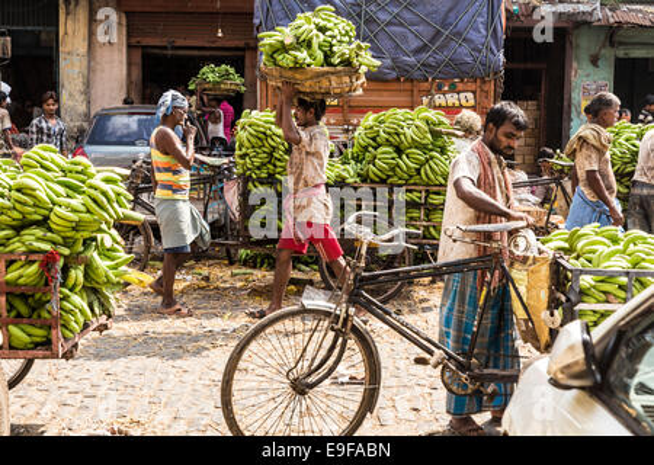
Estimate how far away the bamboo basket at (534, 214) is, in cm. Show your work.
Edge pixels: (516, 208), (547, 212)
Actual size ≈ 33.7 cm
Size in the image = √((547 − 516)² + (212 − 208)²) = 31 px
Focal length ≈ 820 px
Depth = focal length × actual size ÷ size in the image = 820 × 33.7 ÷ 31 = 891.4 cm
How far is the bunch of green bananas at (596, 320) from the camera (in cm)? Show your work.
Edge pixels: (578, 311), (611, 313)
Actual size ≈ 16.4 cm
Size in the image = √((611 − 578)² + (313 − 311)²) = 33 px
Depth = focal length × actual size ÷ size in the image = 820 × 16.4 ÷ 33 = 407.5 cm
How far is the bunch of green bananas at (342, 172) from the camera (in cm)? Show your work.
Edge pixels: (325, 171), (356, 171)
Actual size ≈ 31.2 cm
Size in the image = 356 − 325 = 31 px
Depth = focal length × actual size ÷ size in the image = 820 × 31.2 ÷ 31 = 825.3 cm
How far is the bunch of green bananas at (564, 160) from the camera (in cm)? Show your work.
Edge pixels: (562, 150), (562, 173)
Actual size ≈ 28.7 cm
Size in the image = 173 − 150 = 23 px
Depth = focal length × actual size ÷ size in the image = 820 × 28.7 ÷ 23 = 1023.2 cm
